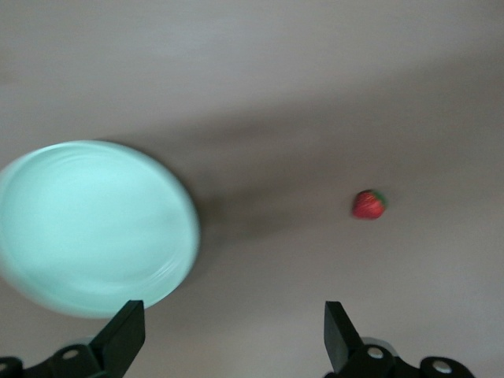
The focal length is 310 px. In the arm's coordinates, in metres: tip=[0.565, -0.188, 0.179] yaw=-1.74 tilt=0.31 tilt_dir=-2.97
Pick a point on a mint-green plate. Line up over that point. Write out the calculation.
Mint-green plate: at (100, 227)
Where the gripper would land: (226, 187)
Gap right in the picture ≈ -0.141 m
Gap up in the picture ≈ -0.037 m
Picture right, in the arm's axes = (cos(yaw), sin(yaw)) = (cos(-1.74), sin(-1.74)) = (-0.168, -0.986)
Picture up, in the arm's axes = (-sin(yaw), cos(yaw)) = (0.986, -0.168)
Move = gap right · picture right + gap up · picture up = -0.141 · (-0.168, -0.986) + (-0.037) · (0.986, -0.168) = (-0.013, 0.145) m
Goal = tip + move = (0.565, -0.188) + (-0.013, 0.145) = (0.552, -0.043) m
Distance to move = √((-0.013)² + 0.145²) = 0.146 m
Already lined up (within 0.02 m)? 0.146 ≥ 0.02, so no
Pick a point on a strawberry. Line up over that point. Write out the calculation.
Strawberry: at (370, 204)
Where the gripper would land: (226, 187)
Gap right in the picture ≈ 0.160 m
Gap up in the picture ≈ -0.023 m
Picture right, in the arm's axes = (cos(yaw), sin(yaw)) = (cos(-1.74), sin(-1.74)) = (-0.168, -0.986)
Picture up, in the arm's axes = (-sin(yaw), cos(yaw)) = (0.986, -0.168)
Move = gap right · picture right + gap up · picture up = 0.160 · (-0.168, -0.986) + (-0.023) · (0.986, -0.168) = (-0.050, -0.154) m
Goal = tip + move = (0.565, -0.188) + (-0.050, -0.154) = (0.515, -0.342) m
Distance to move = √((-0.050)² + (-0.154)²) = 0.162 m
Already lined up (within 0.02 m)? 0.162 ≥ 0.02, so no
